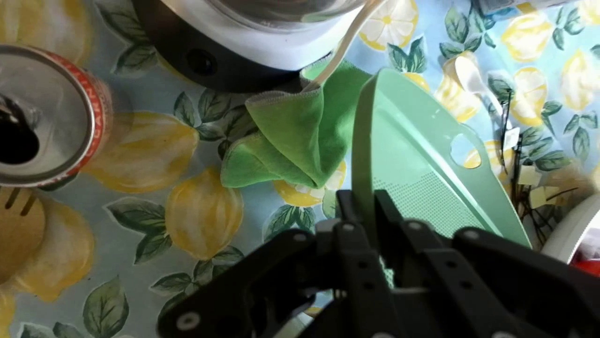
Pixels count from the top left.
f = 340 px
**How far apart are the green cloth near [290, 145] and the point at [504, 106] in real space, point to point? No need to be exact.**
29 centimeters

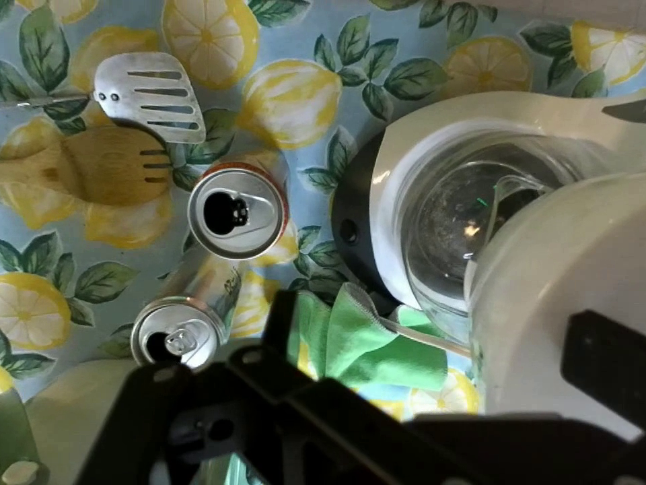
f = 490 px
**How far apart are the point at [144, 166] and the point at [439, 229] in real space, point to point? No need to be exact.**
25 centimeters

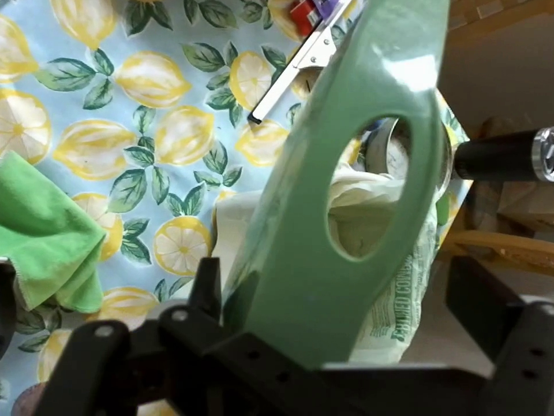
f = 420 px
**How far apart are the green cloth near [29, 231] and the point at [511, 208] in real space, point to point? No need to be exact.**
144 centimeters

